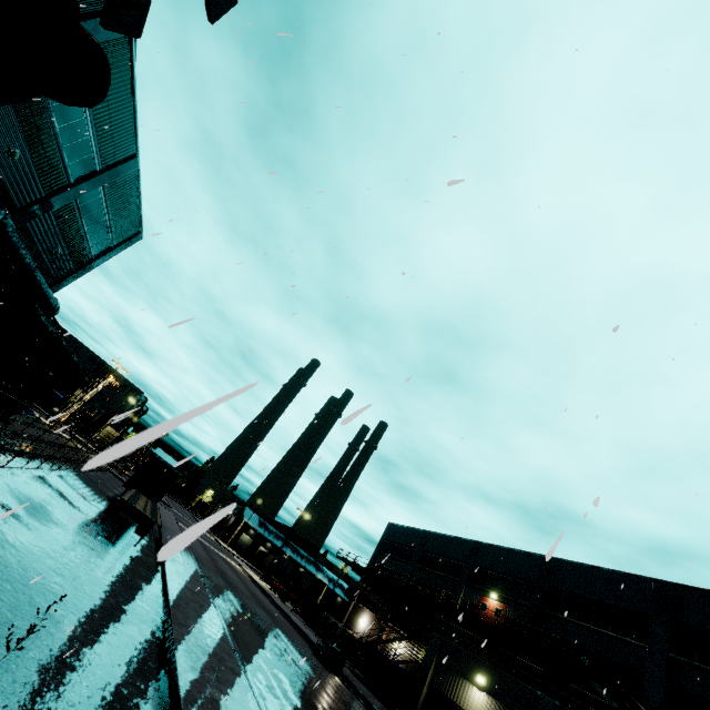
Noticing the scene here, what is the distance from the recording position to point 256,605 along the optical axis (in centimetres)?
2669

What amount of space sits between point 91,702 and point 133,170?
25.5 m

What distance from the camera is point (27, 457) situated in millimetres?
16422

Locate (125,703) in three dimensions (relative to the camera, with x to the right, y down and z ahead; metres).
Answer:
(-4.02, 6.12, 6.23)

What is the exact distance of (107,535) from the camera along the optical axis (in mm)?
15984

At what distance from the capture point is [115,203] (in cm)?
2312

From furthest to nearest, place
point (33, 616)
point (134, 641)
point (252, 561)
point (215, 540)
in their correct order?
point (252, 561) > point (215, 540) > point (134, 641) > point (33, 616)

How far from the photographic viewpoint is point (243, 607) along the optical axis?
2183cm

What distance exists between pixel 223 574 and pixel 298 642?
367 inches

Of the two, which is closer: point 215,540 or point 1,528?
point 1,528

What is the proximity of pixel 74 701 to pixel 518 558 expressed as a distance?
35220mm

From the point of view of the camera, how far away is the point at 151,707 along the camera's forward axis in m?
6.65

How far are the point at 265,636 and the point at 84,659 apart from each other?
14974mm

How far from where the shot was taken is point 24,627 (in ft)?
20.5

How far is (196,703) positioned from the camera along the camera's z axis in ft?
22.0

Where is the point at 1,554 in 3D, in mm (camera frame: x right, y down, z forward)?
(-7834, 4415, 7871)

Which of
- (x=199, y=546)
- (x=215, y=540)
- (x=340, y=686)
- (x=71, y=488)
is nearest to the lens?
(x=71, y=488)

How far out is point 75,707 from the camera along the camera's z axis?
17.6ft

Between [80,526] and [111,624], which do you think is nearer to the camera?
[111,624]

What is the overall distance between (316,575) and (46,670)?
276 ft

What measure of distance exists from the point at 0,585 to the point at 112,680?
2855 millimetres

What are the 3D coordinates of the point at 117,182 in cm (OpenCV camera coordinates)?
(-1457, -1056, 2173)

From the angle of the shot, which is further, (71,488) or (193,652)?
(71,488)
